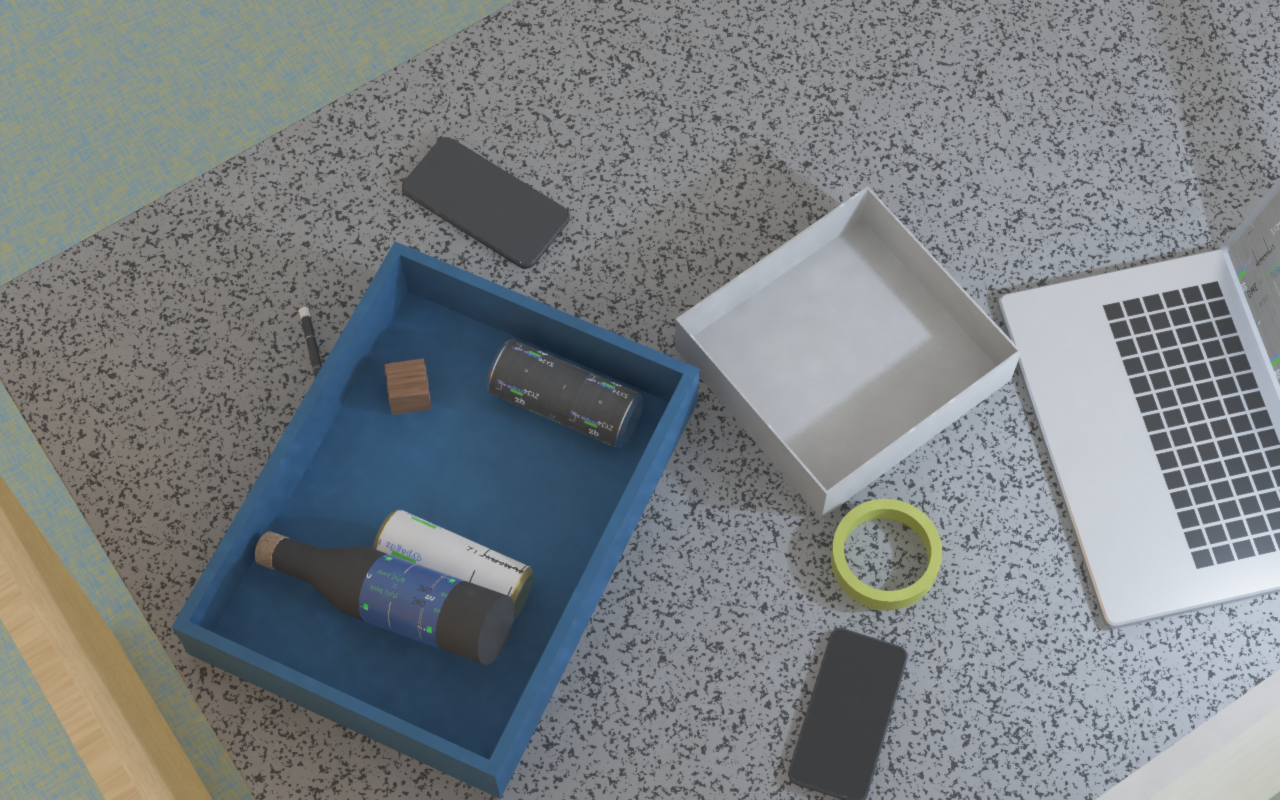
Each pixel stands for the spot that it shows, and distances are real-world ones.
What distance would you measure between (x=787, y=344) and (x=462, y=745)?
471 mm

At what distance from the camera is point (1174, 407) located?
1942 mm

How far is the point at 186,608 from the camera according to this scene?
179.8cm

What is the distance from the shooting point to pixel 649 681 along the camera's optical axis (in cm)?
185.0

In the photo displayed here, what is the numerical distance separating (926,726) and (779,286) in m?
0.433

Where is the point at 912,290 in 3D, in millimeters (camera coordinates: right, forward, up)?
(252, 2001, 101)

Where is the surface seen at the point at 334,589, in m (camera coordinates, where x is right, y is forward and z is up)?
(-0.256, 1.809, -0.159)

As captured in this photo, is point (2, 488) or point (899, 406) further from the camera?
point (2, 488)

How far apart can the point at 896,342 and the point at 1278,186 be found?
0.363m

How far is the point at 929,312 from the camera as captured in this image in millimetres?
1991

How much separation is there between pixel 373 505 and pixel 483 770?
28.9cm

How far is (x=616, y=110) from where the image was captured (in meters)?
2.084

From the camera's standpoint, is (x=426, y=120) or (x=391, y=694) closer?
(x=391, y=694)

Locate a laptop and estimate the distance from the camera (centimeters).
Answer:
[1164,420], 193.7 centimeters

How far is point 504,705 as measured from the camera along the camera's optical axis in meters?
1.838

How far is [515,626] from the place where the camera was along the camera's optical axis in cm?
186.7

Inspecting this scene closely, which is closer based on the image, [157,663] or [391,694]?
[391,694]

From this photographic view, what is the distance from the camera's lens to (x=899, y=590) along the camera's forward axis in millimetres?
1858

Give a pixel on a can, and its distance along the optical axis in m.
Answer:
[453, 556], 1.837 m
